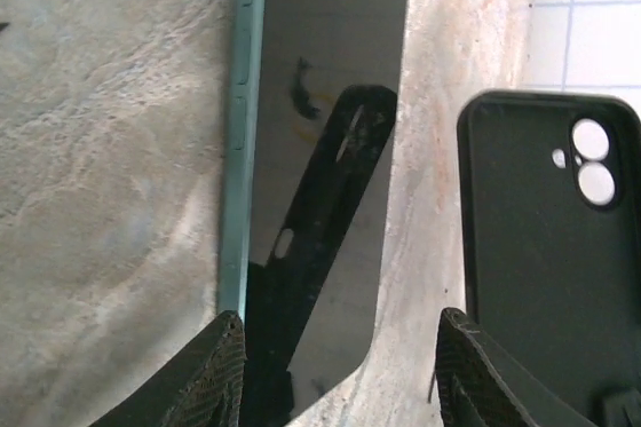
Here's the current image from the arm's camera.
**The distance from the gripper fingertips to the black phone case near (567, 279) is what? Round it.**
Approx. 11 cm

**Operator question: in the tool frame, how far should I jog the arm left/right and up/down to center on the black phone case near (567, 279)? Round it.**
Right 8 cm, down 4 cm

